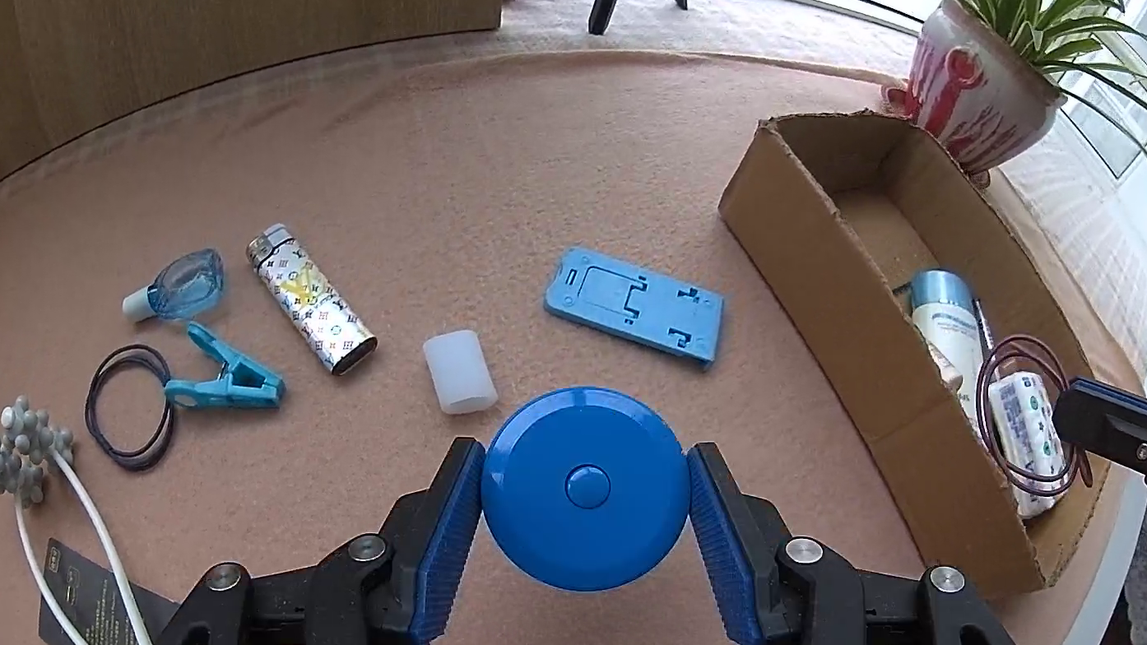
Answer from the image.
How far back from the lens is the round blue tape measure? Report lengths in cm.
10.3
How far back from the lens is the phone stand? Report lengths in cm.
21.0
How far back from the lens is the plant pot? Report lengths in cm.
28.6
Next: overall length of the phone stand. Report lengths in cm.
7.5
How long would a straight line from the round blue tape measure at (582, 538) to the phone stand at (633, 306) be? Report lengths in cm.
12.2
